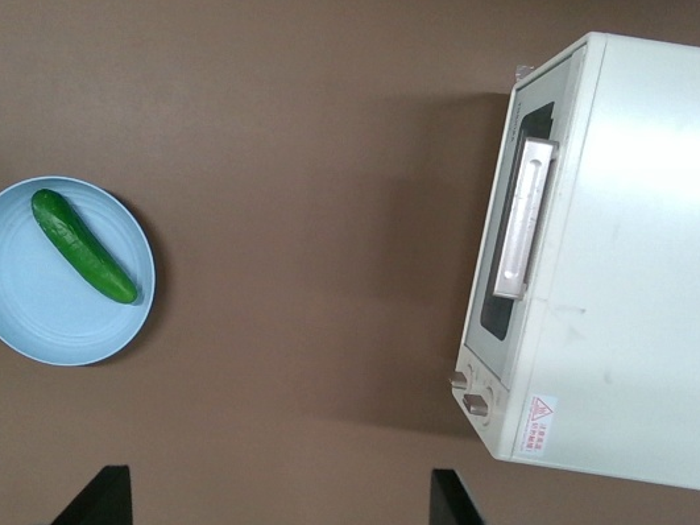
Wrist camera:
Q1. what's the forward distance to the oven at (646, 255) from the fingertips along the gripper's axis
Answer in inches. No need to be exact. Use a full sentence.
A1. For the fingertips to be even with the oven at (646, 255), the arm must advance 10 inches.

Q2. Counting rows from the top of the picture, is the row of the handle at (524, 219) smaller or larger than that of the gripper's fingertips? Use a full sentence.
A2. The row number is smaller for the handle at (524, 219).

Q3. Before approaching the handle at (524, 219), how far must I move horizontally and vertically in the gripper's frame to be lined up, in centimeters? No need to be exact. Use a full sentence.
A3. The in-plane displacement from the gripper axis to the handle at (524, 219) amounts to 18 centimeters to the right and 8 centimeters up.

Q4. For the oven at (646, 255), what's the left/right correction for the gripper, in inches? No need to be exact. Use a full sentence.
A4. The lateral move that lines the hand up with the oven at (646, 255) is 11 inches to the right.

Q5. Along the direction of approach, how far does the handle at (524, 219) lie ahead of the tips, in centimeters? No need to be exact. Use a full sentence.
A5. The forward distance from the fingertips along the gripper's axis to the handle at (524, 219) is 28 centimeters.

